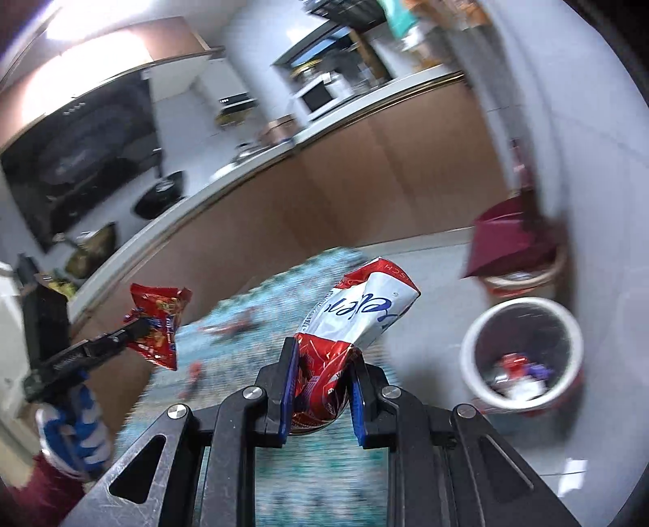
camera to pixel (237,273) longer than camera to pixel (445,263)? Return a boolean. false
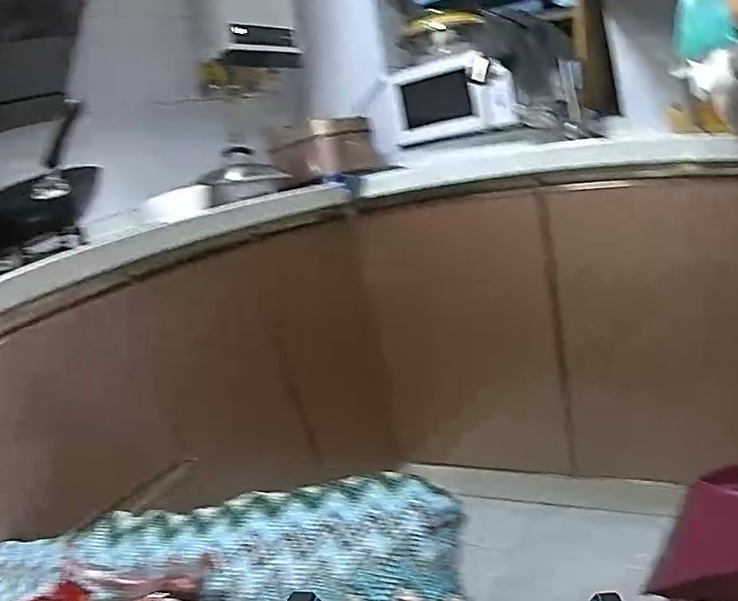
camera to pixel (158,87) longer than camera to pixel (448,367)? Return a boolean. true
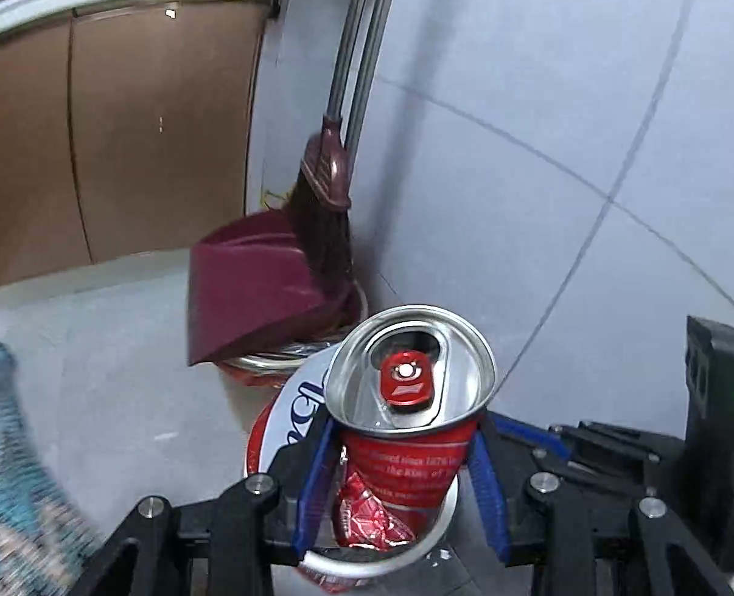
camera to pixel (473,252) longer than camera to pixel (384,272)? Return a boolean. false
